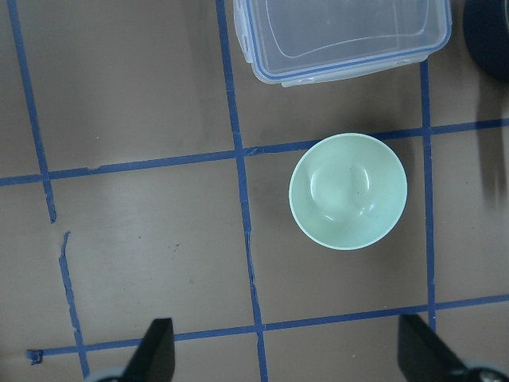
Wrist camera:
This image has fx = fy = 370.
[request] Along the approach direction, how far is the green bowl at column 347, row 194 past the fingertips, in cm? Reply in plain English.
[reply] The green bowl at column 347, row 194 lies ahead of the gripper tips, along the gripper axis, by 31.9 cm.
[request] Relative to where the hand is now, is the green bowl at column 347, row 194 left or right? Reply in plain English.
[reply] Relative to the gripper, the green bowl at column 347, row 194 is on the right.
